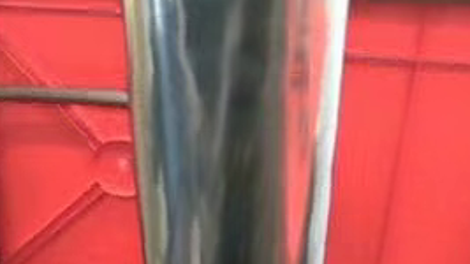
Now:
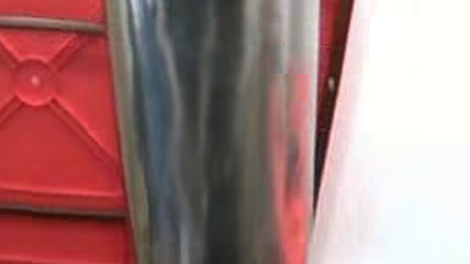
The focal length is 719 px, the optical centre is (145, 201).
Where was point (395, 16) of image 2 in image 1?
out of view
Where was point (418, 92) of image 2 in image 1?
out of view
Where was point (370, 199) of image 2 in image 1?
out of view
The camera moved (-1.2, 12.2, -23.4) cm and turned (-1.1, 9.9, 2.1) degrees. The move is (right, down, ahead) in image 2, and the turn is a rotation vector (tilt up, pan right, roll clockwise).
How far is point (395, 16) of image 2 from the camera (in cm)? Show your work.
Match in image 1: out of view, so can't triangulate
Depth ≈ 102.8 cm
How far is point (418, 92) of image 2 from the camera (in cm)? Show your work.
Match in image 1: out of view, so can't triangulate
Depth ≈ 107.7 cm
